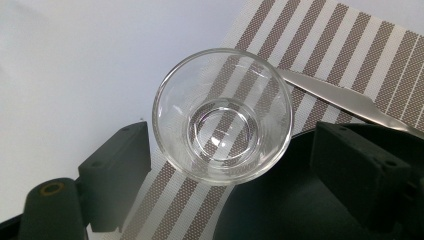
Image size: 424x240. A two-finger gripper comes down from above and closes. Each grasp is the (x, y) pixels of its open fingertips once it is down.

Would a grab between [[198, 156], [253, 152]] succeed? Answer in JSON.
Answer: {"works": false, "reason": "too_narrow"}

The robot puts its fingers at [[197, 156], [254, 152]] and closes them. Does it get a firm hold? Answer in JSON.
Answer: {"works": false, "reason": "too_narrow"}

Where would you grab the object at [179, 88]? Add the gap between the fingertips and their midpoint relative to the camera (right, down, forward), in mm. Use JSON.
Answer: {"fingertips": [[154, 142], [291, 153]], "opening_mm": 88, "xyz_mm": [6, 18, 138]}

